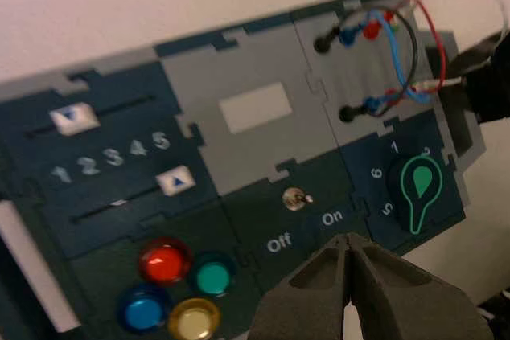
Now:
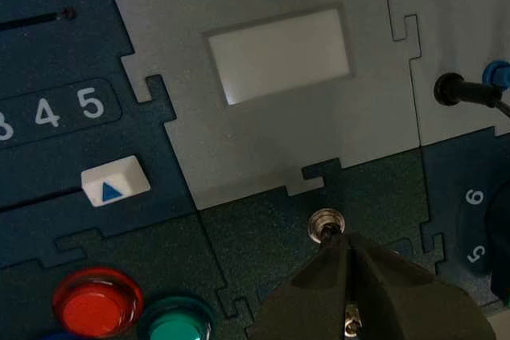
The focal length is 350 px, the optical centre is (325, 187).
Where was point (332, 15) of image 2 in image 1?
[279, 85]
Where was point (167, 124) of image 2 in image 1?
[199, 148]
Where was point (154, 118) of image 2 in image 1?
[193, 145]
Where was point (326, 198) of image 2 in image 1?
[292, 182]
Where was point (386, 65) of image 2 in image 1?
[311, 106]
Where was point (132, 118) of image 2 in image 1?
[181, 146]
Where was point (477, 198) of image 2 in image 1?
[378, 174]
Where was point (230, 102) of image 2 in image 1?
[233, 133]
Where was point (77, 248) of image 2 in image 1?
[151, 226]
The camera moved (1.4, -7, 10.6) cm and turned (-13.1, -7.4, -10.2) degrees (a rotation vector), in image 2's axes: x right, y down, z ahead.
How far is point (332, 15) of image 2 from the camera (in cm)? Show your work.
In image 1: (279, 85)
Lens distortion: small
With the camera's turn undone = (279, 85) rotated by (13.1, 7.4, 10.2) degrees = (350, -12)
Parallax in y = -12 - 15 = -27 px
Pixels from centre = -12 - 187 = -199 px
Depth = (focal length · move down - pixels from centre · move ahead) / parallax = (350 · (-7) - (-199) · 10.6) / (-27) = (-2450 - (-2109.4)) / (-27) = -340.6 / (-27) = 12.6 cm
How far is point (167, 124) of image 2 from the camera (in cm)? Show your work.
In image 1: (199, 148)
Lens distortion: small
With the camera's turn undone = (199, 148) rotated by (13.1, 7.4, 10.2) degrees = (258, 48)
Parallax in x = 258 - 167 = 91 px
Pixels from centre = 258 - 325 = -67 px
Depth = (focal length · move right - pixels from centre · move ahead) / parallax = (350 · 1.4 - (-67) · 10.6) / 91 = (490 - (-710.2)) / 91 = 1200.2 / 91 = 13.2 cm
